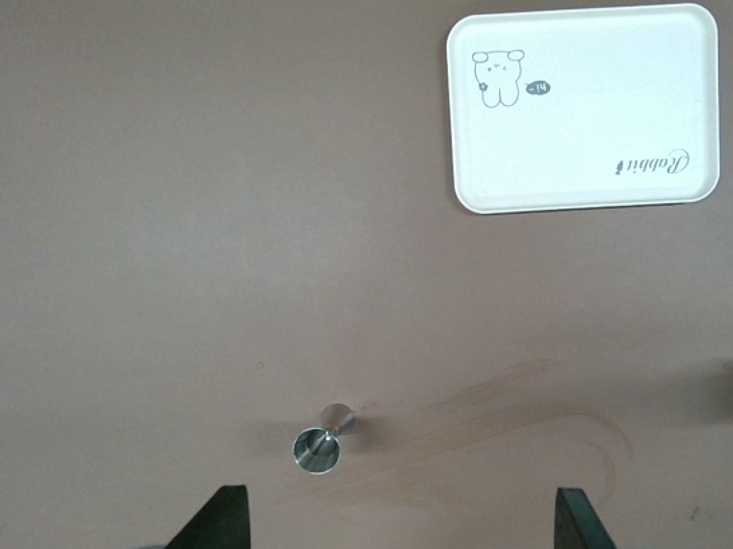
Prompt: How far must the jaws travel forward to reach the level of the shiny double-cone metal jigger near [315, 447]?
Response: Roughly 40.3 cm.

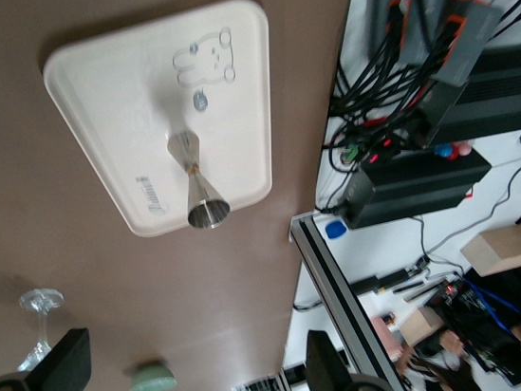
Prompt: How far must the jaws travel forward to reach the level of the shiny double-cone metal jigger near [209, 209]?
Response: Roughly 22.8 cm.

